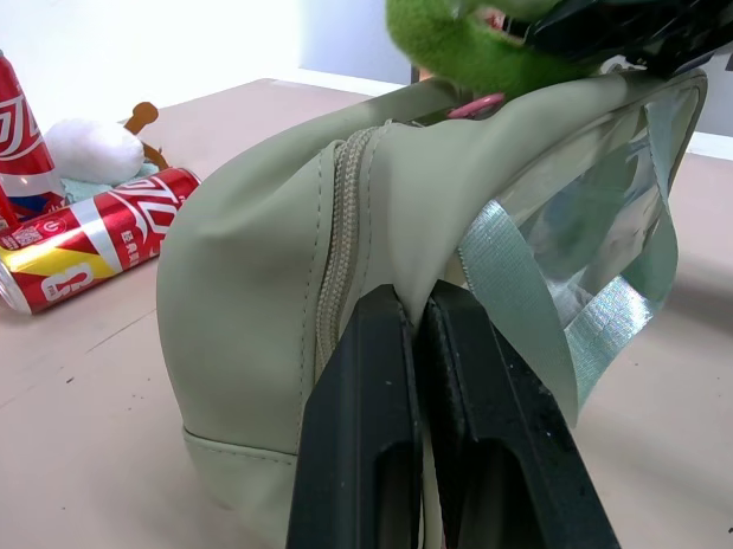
Question: What's the distance to the point at x=309, y=82 from the camera position?
(A) 811 millimetres
(B) 1234 millimetres
(C) 533 millimetres
Answer: (A)

Question: If you measured from the camera, would the point at x=94, y=262 or the point at x=323, y=127 be closer?
(A) the point at x=323, y=127
(B) the point at x=94, y=262
Answer: (A)

Question: Depth reading at the point at x=456, y=157?
(A) 57 millimetres
(B) 105 millimetres
(C) 192 millimetres
(D) 31 millimetres
Answer: (B)

Question: Q: distance between the point at x=272, y=520 and the point at x=456, y=157?
(A) 62 millimetres
(B) 32 millimetres
(C) 118 millimetres
Answer: (C)

Question: How much distance separates the camera from the point at x=272, y=520?
(A) 80 millimetres
(B) 45 millimetres
(C) 142 millimetres
Answer: (C)

Question: I need to know if the point at x=18, y=116 is closer than 220 millimetres to the camera.
(A) No
(B) Yes
Answer: (A)

Question: Depth of the point at x=98, y=311 from the viewer?
(A) 303 millimetres
(B) 69 millimetres
(C) 144 millimetres
(D) 635 millimetres
Answer: (A)

Question: Can you measure the point at x=18, y=116 to the point at x=98, y=311?
(A) 143 millimetres
(B) 208 millimetres
(C) 67 millimetres
(D) 98 millimetres
Answer: (A)

